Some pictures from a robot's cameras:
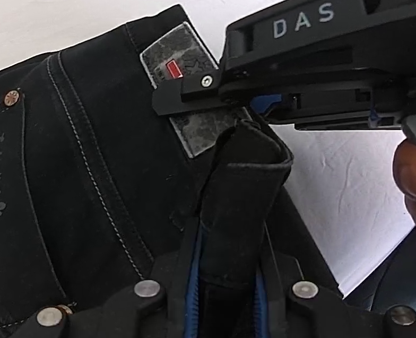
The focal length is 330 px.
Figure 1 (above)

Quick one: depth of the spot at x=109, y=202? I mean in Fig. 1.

139 millimeters

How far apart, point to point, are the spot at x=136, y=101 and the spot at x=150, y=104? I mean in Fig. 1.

7 millimeters

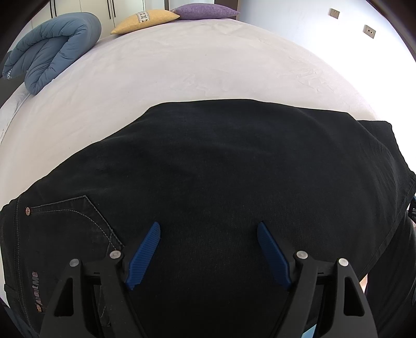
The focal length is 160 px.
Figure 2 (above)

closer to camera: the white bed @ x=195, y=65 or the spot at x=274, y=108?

the spot at x=274, y=108

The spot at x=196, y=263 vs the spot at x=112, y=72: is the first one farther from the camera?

no

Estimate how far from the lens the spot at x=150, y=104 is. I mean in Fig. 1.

151 millimeters

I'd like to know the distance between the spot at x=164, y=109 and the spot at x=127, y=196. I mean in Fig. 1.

42 millimeters

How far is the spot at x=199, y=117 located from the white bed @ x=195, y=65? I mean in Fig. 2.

155 millimeters

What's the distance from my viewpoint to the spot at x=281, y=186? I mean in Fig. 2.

117 millimeters

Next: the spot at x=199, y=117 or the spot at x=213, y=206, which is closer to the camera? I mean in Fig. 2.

the spot at x=213, y=206

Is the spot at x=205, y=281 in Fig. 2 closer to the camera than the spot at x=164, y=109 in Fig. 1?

yes

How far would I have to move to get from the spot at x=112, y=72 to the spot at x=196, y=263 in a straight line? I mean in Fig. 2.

365 millimeters

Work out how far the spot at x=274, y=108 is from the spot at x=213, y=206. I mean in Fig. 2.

129 millimeters

